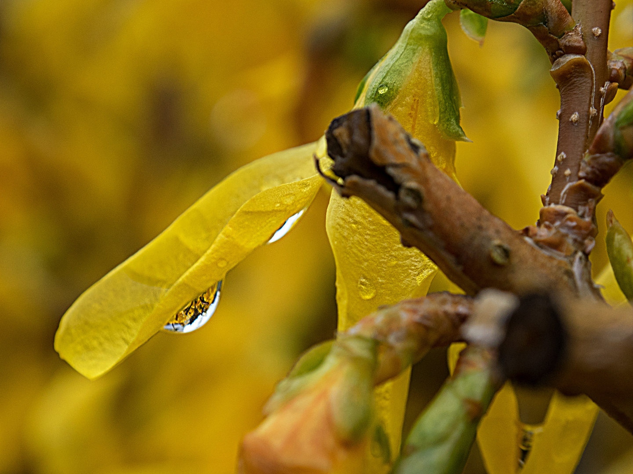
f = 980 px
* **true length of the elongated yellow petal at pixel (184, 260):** 0.8 in.
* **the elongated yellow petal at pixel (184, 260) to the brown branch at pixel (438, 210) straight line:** 0.8 in.
